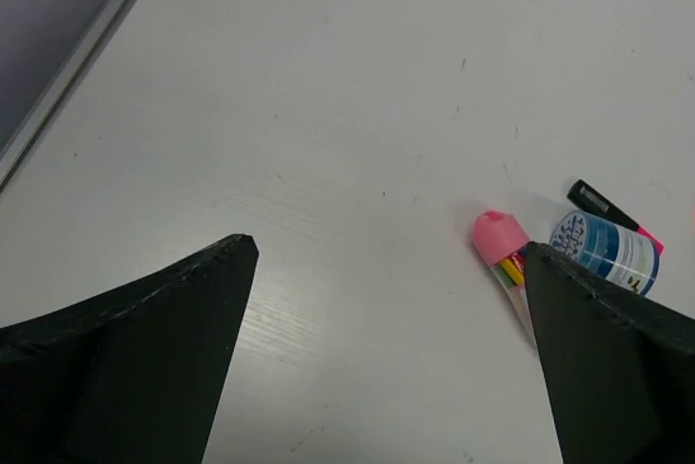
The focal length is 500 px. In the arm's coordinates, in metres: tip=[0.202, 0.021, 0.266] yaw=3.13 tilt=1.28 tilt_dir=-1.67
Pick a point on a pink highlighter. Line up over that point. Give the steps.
Pink highlighter: pixel (501, 239)
Where the gripper would land: (302, 336)
Error right in the image ≈ 0.151 m
Error up in the image ≈ 0.080 m
Image right, in the arm's axes = (cos(yaw), sin(yaw)) = (cos(3.13), sin(3.13)) = (-1.000, 0.012)
Image up, in the arm's axes = (-sin(yaw), cos(yaw)) = (-0.012, -1.000)
Move = error right × image right + error up × image up = 0.151 × (-1.000, 0.012) + 0.080 × (-0.012, -1.000) = (-0.152, -0.078) m
New position = tip + move = (0.202, 0.021) + (-0.152, -0.078) = (0.050, -0.057) m
Distance to move = √((-0.152)² + (-0.078)²) = 0.171 m
Lined up to begin with (within 0.02 m)? 0.171 ≥ 0.02, so no
